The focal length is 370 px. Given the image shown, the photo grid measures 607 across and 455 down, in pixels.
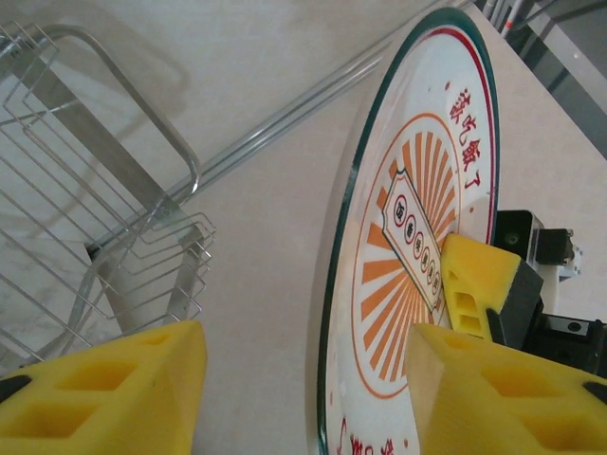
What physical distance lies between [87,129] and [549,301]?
42.0cm

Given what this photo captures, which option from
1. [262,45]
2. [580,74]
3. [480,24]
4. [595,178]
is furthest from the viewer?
[580,74]

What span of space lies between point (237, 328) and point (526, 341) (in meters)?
0.62

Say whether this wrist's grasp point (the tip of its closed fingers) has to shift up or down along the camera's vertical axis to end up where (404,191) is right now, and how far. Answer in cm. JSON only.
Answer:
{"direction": "up", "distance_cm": 4.3}

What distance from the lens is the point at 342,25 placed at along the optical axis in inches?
23.85

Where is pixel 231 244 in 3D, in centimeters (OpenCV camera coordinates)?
(-14.5, 3.8, 76.7)

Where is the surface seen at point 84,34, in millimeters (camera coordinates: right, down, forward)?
(-201, -177, 340)

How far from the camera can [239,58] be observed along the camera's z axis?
1.793ft

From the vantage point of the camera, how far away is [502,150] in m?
0.66

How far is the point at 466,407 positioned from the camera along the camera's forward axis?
0.201 ft

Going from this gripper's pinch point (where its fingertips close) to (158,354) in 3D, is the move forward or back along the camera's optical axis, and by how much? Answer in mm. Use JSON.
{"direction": "back", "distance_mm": 22}

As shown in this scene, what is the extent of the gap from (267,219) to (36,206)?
1.304 feet

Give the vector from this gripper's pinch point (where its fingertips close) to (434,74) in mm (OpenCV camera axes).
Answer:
(49, -87, 43)

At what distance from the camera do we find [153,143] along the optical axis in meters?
0.62

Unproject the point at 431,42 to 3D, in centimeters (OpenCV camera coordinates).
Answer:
(4.4, -6.3, 12.6)

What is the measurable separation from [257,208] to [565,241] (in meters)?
0.59

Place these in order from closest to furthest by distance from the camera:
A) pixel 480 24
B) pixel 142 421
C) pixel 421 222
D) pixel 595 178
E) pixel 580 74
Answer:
pixel 142 421
pixel 421 222
pixel 595 178
pixel 480 24
pixel 580 74

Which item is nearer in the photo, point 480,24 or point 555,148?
point 555,148

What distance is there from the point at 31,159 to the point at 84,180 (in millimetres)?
102

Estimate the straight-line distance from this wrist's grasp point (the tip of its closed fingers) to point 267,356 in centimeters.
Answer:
67.5

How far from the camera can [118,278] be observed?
83.4cm

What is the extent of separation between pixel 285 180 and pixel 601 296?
1.925 feet

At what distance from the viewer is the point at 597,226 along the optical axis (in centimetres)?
61.5

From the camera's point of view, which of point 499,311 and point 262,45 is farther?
point 262,45

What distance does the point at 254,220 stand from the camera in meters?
0.76

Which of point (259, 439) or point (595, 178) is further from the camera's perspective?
point (259, 439)

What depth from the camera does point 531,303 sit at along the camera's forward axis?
0.19m
